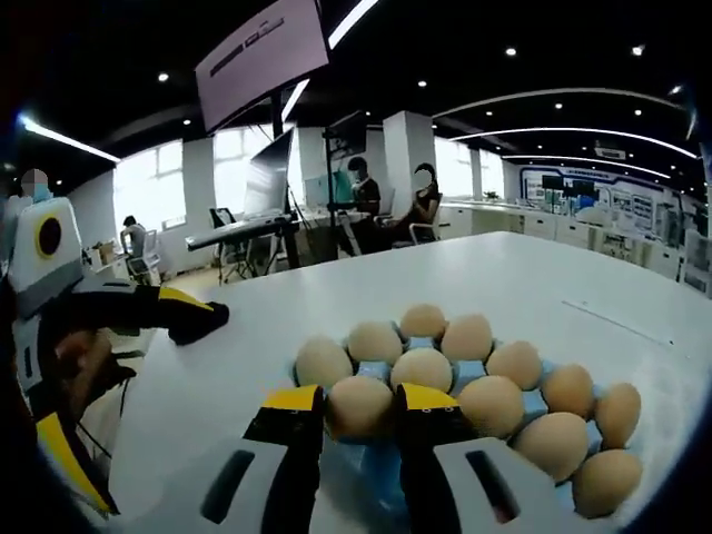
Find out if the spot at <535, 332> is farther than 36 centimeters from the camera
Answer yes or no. No
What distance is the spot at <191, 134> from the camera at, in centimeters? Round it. About 311 centimeters
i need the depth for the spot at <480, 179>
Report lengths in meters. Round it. About 5.62 meters
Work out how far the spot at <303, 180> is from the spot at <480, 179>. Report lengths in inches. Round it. About 188 inches
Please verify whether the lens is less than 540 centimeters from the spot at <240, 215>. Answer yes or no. Yes
